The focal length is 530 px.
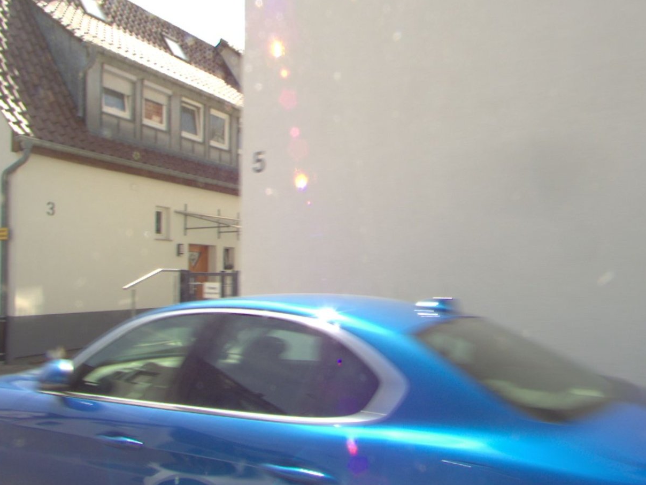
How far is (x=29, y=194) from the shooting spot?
30.4 feet

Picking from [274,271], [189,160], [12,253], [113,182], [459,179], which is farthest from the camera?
[189,160]

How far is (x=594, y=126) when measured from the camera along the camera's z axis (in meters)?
4.69

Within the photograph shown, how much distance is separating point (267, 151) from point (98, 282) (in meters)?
5.76

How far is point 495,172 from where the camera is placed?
16.7 feet

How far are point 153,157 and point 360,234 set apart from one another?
7396 millimetres

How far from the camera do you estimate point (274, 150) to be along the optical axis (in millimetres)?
6475

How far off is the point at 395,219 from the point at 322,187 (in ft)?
3.24

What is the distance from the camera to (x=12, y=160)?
30.5 ft

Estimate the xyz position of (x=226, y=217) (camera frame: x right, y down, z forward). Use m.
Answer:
(-2.50, -0.63, 13.70)

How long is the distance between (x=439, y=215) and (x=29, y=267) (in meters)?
7.49

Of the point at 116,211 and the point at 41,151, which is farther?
the point at 116,211

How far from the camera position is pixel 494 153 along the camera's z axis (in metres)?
5.10

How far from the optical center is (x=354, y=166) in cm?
586

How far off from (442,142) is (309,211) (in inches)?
66.8

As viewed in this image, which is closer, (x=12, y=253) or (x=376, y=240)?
(x=376, y=240)

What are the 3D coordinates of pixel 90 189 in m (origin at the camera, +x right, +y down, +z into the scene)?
(-4.55, -0.98, 10.32)

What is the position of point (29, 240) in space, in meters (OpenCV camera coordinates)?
(-5.17, -0.03, 9.25)

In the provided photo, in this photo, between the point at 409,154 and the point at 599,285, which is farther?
the point at 409,154

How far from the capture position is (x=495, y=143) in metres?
5.10

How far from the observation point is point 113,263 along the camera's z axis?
10723 mm

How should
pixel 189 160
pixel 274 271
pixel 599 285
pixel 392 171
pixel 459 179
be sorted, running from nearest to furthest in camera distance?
pixel 599 285, pixel 459 179, pixel 392 171, pixel 274 271, pixel 189 160

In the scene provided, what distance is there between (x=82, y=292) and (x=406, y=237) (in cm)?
725
